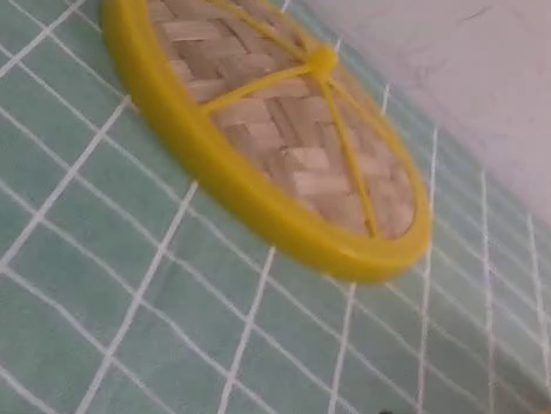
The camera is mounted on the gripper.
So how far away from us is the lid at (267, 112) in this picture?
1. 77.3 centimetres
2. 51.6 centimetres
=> 2
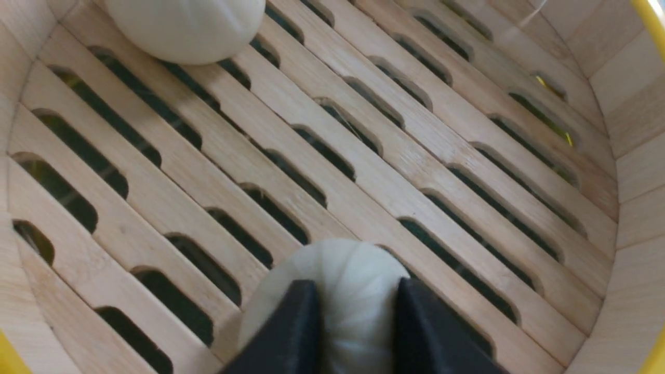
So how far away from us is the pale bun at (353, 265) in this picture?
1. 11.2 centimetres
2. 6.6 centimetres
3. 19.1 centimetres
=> 1
